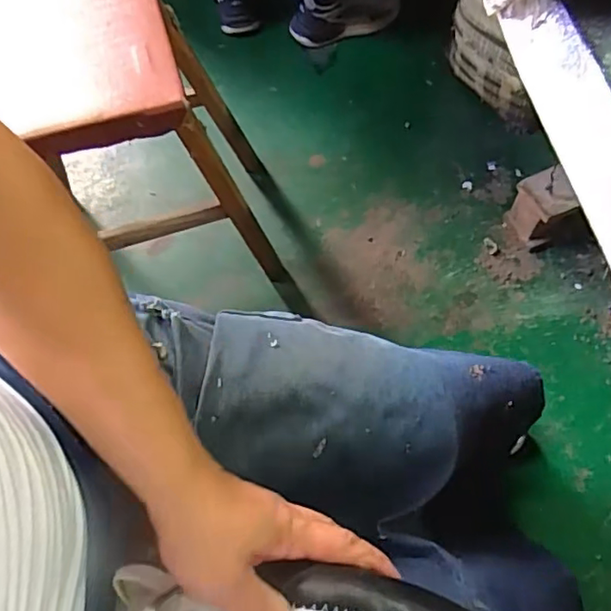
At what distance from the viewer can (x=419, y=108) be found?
1.30 m

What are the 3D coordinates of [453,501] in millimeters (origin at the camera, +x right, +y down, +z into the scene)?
(243, 316, 948)

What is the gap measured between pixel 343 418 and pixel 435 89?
3.592 feet

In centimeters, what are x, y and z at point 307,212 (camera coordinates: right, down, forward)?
(0.7, -19.5, 117.2)

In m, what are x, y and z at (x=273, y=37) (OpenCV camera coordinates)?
(-0.077, -0.664, 1.389)

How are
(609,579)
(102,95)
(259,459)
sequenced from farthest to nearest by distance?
(609,579), (102,95), (259,459)

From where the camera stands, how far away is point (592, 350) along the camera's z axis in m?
1.02

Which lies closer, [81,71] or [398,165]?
[81,71]

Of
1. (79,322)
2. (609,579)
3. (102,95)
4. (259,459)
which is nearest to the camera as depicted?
(79,322)

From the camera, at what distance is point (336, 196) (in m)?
1.18

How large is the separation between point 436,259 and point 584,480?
45.4 cm

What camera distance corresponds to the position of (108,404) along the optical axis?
33.0 cm

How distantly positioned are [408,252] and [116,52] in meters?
0.64

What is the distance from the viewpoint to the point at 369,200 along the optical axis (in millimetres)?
1149

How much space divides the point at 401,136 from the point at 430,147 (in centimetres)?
7.0

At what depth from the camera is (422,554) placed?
0.45m

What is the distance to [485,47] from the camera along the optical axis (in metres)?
1.19

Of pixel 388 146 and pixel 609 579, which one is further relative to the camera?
pixel 388 146

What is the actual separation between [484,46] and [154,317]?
41.34 inches

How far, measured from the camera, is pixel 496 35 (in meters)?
1.16

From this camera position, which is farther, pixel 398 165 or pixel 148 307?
pixel 398 165

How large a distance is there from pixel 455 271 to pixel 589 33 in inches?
27.82

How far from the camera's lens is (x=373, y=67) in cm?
133.8
